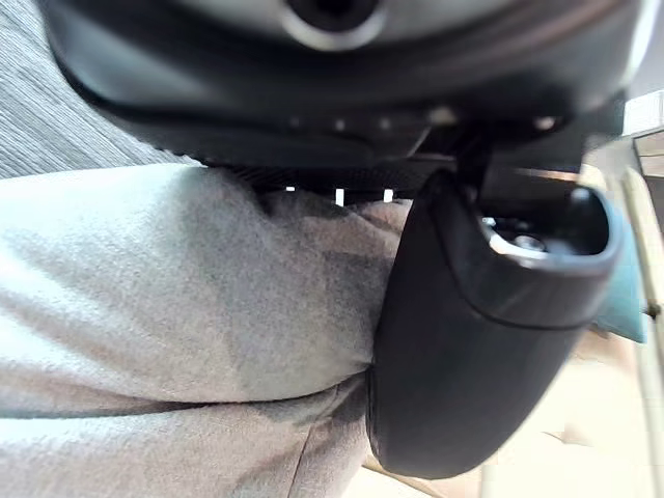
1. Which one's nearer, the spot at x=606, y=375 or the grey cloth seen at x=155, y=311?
grey cloth seen at x=155, y=311
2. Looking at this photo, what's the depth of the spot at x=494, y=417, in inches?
2.4
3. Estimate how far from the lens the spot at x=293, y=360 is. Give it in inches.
2.8
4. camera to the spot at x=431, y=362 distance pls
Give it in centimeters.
6.0
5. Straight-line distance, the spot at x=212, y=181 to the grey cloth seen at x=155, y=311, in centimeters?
3.2
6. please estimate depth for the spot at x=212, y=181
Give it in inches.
2.8
